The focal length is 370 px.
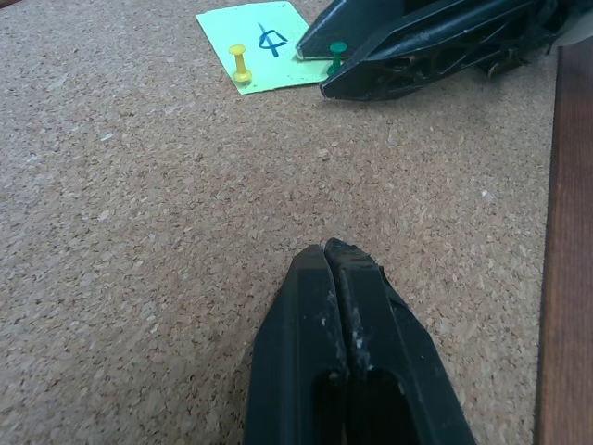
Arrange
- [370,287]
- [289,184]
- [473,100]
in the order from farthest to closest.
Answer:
[473,100], [289,184], [370,287]

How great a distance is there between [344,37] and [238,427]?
15.2 cm

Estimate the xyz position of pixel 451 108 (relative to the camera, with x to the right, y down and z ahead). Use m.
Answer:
(0.067, -0.051, 0.153)

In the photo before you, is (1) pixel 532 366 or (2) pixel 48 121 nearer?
(1) pixel 532 366

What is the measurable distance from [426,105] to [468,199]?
0.052 metres

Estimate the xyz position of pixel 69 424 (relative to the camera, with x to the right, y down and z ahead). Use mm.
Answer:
(-49, 43, 78)

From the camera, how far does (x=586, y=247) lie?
4.45 inches

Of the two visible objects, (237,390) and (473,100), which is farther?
(473,100)

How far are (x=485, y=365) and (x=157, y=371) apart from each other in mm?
80

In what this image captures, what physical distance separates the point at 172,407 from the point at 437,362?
5.8 cm

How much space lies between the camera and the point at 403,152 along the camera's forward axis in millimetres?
135

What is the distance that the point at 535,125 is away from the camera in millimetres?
151

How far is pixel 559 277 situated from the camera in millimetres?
106

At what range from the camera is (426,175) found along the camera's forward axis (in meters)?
0.129

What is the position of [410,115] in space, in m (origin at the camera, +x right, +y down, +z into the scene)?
(0.047, -0.046, 0.148)

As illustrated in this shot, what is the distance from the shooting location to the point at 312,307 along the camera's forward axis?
0.069 meters

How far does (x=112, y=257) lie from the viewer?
0.102 metres

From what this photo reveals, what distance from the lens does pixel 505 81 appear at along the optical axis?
17.0cm

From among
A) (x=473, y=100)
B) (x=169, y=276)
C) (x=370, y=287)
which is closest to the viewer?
(x=370, y=287)

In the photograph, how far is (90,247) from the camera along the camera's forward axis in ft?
0.338

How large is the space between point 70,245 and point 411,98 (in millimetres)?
139

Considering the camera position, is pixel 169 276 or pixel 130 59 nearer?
pixel 169 276

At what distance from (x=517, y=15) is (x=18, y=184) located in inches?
7.04
